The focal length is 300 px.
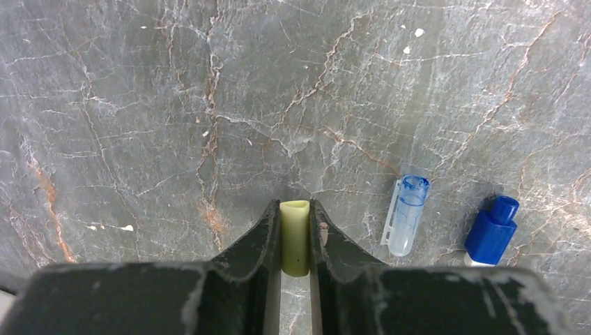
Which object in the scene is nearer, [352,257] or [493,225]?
[352,257]

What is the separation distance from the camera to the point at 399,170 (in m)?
0.142

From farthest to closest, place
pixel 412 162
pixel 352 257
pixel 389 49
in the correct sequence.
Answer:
pixel 412 162
pixel 389 49
pixel 352 257

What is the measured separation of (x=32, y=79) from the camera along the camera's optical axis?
0.143 m

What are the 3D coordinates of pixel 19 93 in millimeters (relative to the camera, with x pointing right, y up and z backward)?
(-138, 37, -147)

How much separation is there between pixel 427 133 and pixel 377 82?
0.032 meters

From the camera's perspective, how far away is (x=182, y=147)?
5.90 inches

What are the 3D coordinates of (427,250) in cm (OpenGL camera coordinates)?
(6.8, -4.4, -16.0)

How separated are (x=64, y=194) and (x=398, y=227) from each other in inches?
7.38

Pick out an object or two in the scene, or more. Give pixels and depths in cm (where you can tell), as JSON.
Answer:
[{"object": "dark blue cap", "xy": [492, 230], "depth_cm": 13.7}, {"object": "clear bluish cap", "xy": [405, 216]}, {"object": "yellow-green cap", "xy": [295, 240], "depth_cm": 12.0}]

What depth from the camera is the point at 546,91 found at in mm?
119

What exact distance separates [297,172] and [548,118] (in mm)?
109

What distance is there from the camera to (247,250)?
0.279 ft

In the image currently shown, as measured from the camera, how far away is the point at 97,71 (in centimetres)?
13.7

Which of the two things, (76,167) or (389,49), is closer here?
(389,49)

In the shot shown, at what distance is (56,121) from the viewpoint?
0.499 feet

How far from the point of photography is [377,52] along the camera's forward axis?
120 millimetres

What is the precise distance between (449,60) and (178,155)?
131 millimetres
